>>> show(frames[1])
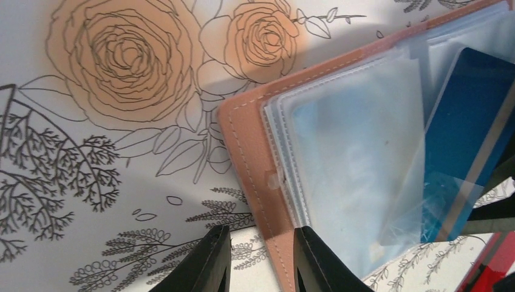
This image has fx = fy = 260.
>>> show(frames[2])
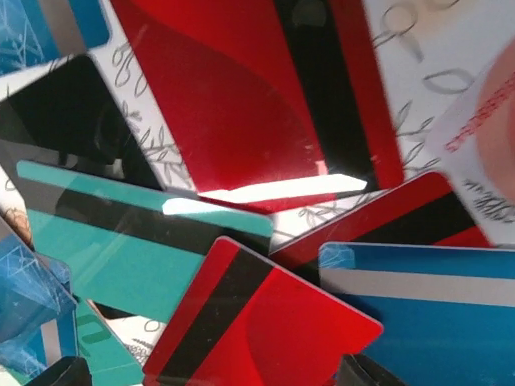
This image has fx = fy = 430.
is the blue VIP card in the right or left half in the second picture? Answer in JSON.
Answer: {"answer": "right"}
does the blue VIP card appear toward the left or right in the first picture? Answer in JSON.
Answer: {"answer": "right"}
